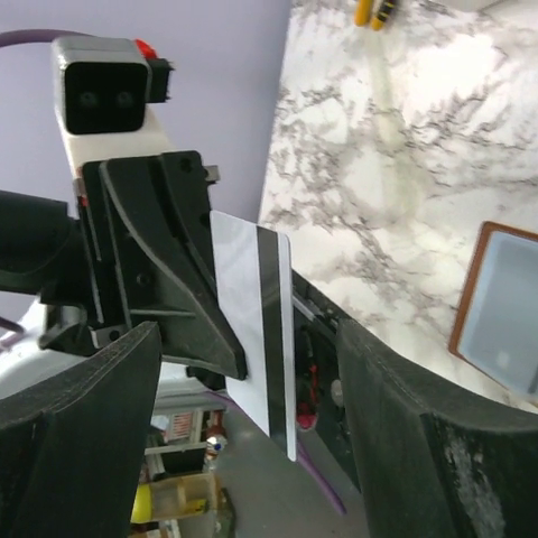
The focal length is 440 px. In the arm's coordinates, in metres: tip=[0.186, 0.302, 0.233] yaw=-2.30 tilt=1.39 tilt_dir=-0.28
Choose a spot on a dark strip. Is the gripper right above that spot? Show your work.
Dark strip: at (268, 249)
Spot straight below the gripper: right of the image
Offset right in the image ≈ 0.013 m (measured in the arm's xy plane; from this camera angle, the point appears left of the landing spot)
Offset up in the image ≈ 0.025 m
Image right, in the arm's axes = (cos(yaw), sin(yaw)) = (cos(-2.30), sin(-2.30)) = (-0.666, -0.746)
Image up, in the arm's axes = (-sin(yaw), cos(yaw)) = (0.746, -0.666)
Move = offset right × image right + offset up × image up = 0.013 × (-0.666, -0.746) + 0.025 × (0.746, -0.666) = (0.010, -0.026) m
Goal = tip + move = (0.186, 0.302) + (0.010, -0.026) = (0.196, 0.276) m
Length of the move = √(0.010² + (-0.026)²) = 0.028 m
Lined up (within 0.02 m)? 0.028 ≥ 0.02, so no
